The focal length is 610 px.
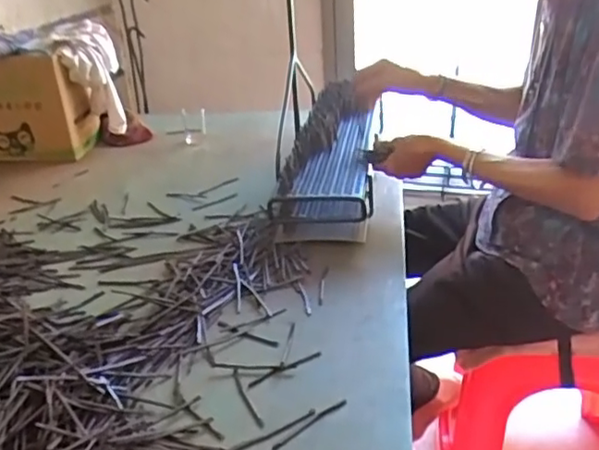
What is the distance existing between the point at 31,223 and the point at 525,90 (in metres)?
0.894

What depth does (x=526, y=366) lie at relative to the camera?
3.184 feet

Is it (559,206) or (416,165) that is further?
(416,165)

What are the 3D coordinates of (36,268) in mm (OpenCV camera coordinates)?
(-412, 69, 950)

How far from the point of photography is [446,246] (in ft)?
3.964

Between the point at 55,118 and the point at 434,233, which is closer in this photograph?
the point at 434,233

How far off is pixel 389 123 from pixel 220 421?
0.859 m

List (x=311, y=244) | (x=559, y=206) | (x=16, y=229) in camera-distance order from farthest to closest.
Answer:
(x=16, y=229)
(x=311, y=244)
(x=559, y=206)

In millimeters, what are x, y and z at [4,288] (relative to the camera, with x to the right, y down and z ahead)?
(-415, 89, 852)

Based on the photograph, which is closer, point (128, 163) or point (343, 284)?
point (343, 284)

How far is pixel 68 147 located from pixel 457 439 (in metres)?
1.056

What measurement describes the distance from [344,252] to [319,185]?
126 millimetres

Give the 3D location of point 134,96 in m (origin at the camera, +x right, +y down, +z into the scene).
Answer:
(-0.616, -0.478, 2.266)

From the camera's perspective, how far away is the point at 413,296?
930 mm

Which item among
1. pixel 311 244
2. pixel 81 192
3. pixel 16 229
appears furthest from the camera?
pixel 81 192

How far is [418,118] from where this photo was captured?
50.98 inches

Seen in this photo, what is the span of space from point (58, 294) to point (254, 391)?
0.390m

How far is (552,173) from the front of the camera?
0.845 meters

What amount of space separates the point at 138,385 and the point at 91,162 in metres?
0.829

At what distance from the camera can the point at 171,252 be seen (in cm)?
98.3

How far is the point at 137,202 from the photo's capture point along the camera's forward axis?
117.9 centimetres

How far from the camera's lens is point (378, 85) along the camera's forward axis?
126.8 cm

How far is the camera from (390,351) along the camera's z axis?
72.8 cm
